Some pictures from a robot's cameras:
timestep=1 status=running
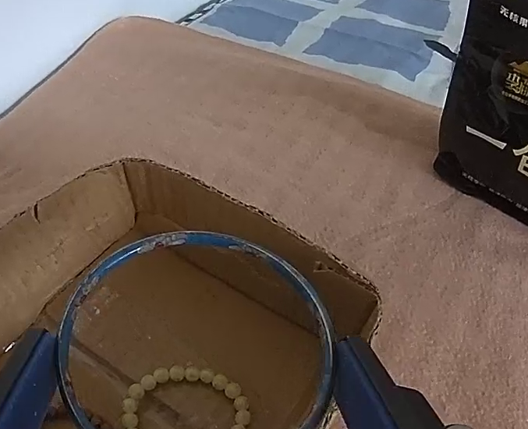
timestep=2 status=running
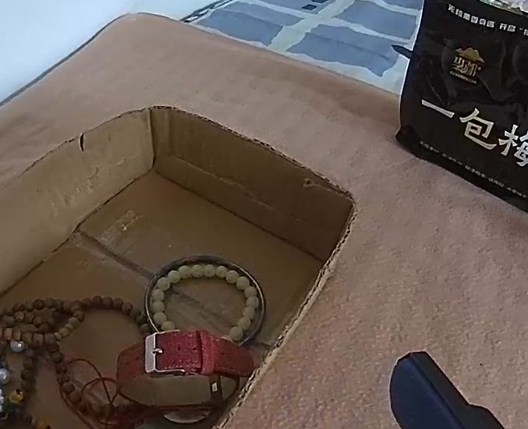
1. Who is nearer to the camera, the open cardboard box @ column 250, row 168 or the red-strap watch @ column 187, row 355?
The red-strap watch is nearer.
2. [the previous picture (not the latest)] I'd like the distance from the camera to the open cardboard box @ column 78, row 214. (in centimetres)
The camera is 25.1 cm from the open cardboard box @ column 78, row 214.
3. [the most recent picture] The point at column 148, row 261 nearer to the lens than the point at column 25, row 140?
yes
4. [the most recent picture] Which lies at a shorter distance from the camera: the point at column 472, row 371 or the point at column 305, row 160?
Looks like the point at column 472, row 371.
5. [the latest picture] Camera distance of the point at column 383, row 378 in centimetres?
Roughly 26.2 cm from the viewpoint.
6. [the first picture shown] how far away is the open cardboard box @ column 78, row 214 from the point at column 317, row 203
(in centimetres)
Estimated: 15.6 cm.
